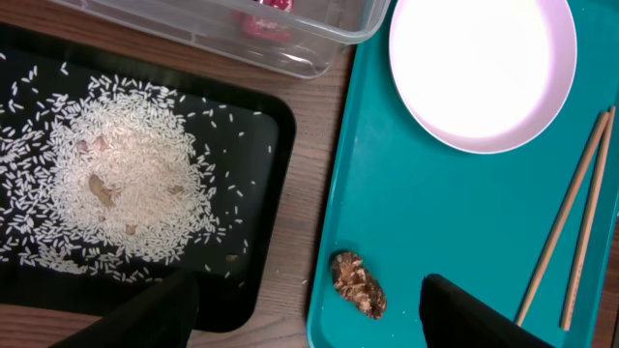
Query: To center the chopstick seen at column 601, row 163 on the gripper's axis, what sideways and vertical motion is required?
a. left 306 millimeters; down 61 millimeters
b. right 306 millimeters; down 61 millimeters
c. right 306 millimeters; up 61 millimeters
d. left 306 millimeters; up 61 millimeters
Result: b
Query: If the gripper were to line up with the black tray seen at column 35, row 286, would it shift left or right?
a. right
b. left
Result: b
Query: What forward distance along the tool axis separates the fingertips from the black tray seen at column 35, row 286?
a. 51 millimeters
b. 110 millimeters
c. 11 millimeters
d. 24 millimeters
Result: b
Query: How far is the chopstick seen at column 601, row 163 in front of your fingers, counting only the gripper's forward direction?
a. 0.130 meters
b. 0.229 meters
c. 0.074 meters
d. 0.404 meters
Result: b
